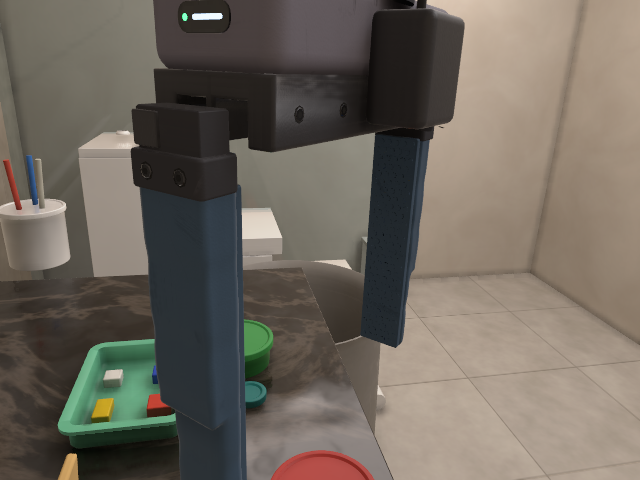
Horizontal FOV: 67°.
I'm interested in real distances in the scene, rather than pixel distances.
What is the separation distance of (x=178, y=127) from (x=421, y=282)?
2773mm

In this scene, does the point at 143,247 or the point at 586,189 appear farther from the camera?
the point at 586,189

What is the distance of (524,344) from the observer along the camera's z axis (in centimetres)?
220.6

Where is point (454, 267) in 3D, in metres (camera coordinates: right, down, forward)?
(0.800, 0.164, 2.883)

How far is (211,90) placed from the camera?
0.441 ft

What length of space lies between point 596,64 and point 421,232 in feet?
3.964

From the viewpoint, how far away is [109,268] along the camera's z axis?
5.792 ft

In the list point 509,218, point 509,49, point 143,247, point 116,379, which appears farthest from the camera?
point 509,218

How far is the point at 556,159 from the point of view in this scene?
2.737m

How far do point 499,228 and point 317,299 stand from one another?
63.01 inches

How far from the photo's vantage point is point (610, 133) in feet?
7.730

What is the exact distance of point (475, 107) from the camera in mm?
2572

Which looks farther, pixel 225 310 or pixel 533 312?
pixel 533 312

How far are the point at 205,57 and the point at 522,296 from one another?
9.259ft

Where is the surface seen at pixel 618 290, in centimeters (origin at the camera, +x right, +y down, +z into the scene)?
(144.2, 24.4, 234.2)

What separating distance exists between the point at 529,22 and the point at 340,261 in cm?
156.6

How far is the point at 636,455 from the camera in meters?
1.581

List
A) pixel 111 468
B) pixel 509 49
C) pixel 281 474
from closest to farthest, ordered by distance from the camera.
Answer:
pixel 281 474, pixel 111 468, pixel 509 49

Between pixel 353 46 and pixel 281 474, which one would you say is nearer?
pixel 353 46

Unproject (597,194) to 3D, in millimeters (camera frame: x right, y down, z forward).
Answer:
(1403, -230, 2450)

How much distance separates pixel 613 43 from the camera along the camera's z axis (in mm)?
2320

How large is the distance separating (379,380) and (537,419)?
1.895 ft

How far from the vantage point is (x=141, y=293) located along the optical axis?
0.827 m
